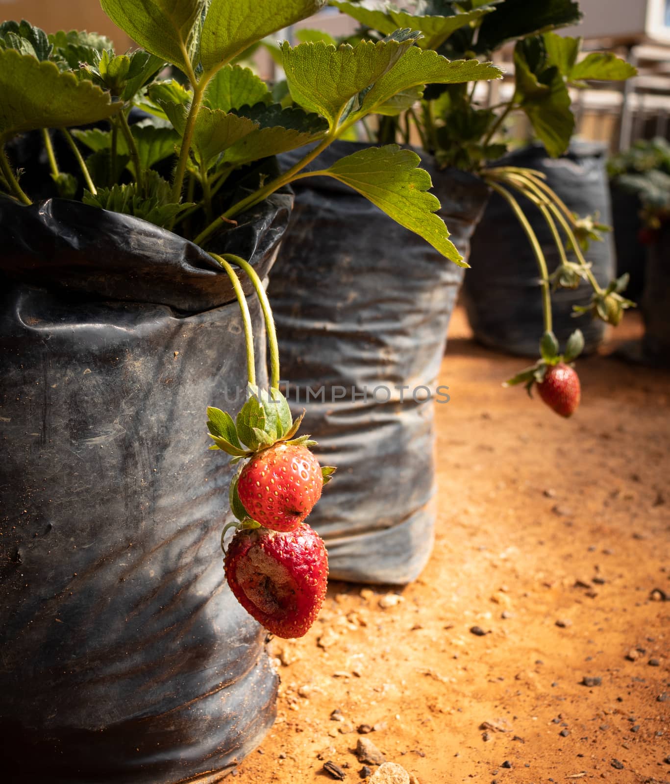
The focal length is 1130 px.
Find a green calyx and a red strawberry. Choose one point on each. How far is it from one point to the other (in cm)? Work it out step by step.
Green calyx: pixel (255, 425), depth ≈ 35.4 cm
Red strawberry: pixel (279, 577), depth ≈ 37.0 cm
Difference across the image ≈ 5.1 cm
Depth difference = 37.0 - 35.4 = 1.6 cm
Distance = √(difference across the image² + depth difference²) = √(5.1² + 1.6²) = 5.3 cm
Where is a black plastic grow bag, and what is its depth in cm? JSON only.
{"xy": [369, 347], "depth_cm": 57.6}
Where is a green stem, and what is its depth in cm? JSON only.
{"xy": [535, 250], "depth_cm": 60.6}
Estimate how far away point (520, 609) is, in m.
0.596
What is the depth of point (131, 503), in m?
0.405
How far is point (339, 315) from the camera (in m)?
0.561
